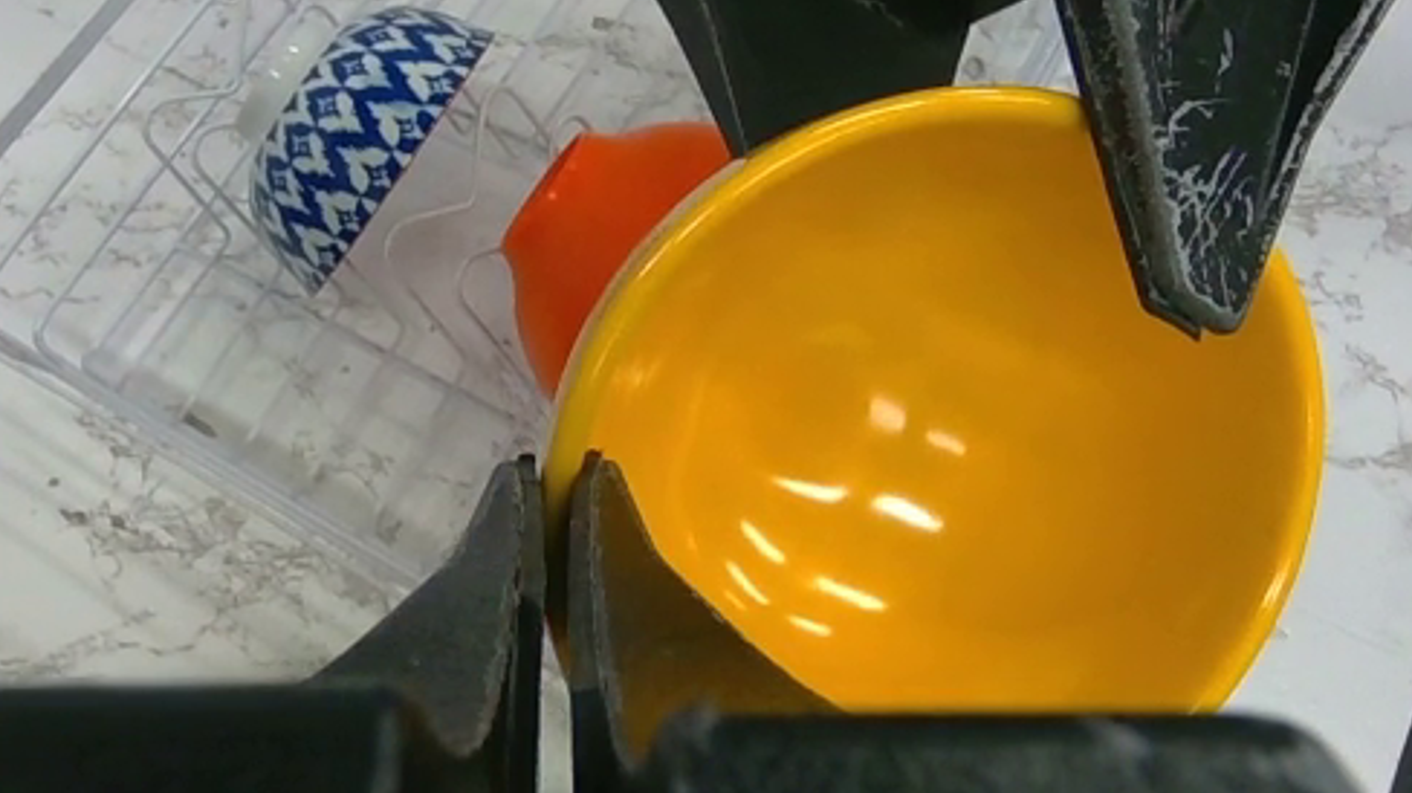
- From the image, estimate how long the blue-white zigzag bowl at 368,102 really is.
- 3.8in
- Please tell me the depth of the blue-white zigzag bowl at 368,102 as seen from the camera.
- 14.2in
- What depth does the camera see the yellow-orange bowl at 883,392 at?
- 7.2in
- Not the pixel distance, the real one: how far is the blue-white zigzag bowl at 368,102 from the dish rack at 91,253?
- 7.9in
